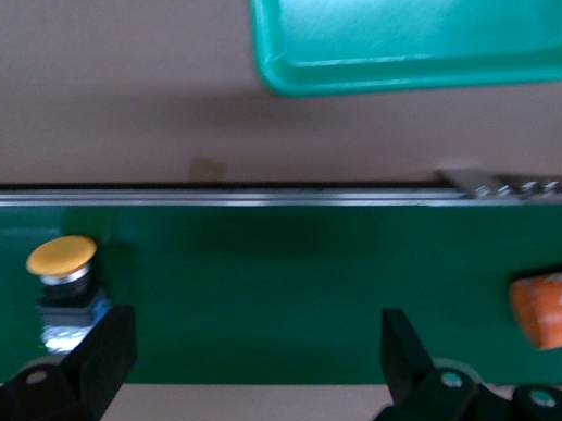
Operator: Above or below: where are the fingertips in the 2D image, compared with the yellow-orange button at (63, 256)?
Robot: below
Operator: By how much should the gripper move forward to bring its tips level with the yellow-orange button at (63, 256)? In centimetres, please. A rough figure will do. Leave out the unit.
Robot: 11
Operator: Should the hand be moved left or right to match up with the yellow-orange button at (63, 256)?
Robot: left
